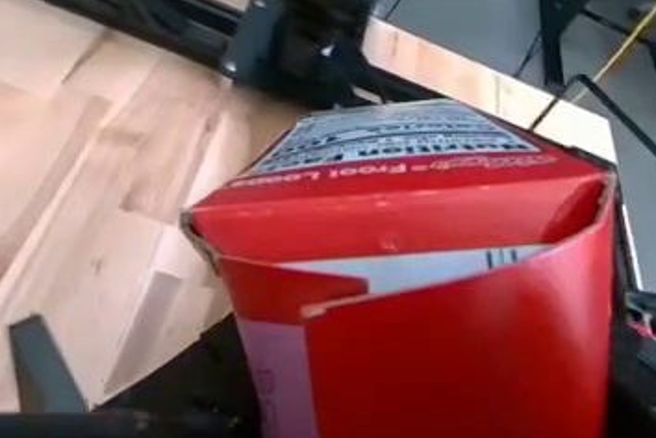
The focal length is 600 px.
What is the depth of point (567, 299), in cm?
6.0
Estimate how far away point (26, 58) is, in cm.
49.3
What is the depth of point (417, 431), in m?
0.06
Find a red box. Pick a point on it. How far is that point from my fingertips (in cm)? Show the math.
Where the fingertips would meet: pixel (412, 286), depth: about 10.9 cm
Red box: pixel (404, 240), depth: about 6.0 cm
Forward = object depth - fingertip depth = 6.0 - 10.9 = -4.9 cm
Right of the fingertips: about -0.6 cm
Down from the fingertips: about -1.3 cm
Total distance = sqrt(forward^2 + right^2 + down^2) = sqrt((-4.9)^2 + (-0.6)^2 + (-1.3)^2) = 5.1 cm
